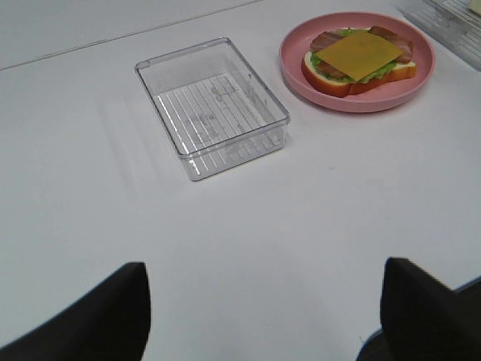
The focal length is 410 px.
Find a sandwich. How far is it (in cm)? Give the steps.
Pixel: (349, 61)
Opposite edges: (302, 69), (412, 50)
Size in pixels = √((412 - 302)² + (69 - 50)²) = 112 px
Real size ≈ 15.4 cm
Depth = focal length × real size / size in pixels = 410 × 15.4 / 112 = 56.4 cm
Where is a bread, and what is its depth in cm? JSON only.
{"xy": [325, 85], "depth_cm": 54.0}
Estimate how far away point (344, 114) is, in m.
0.530
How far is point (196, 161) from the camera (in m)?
0.453
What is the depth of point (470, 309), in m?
0.089
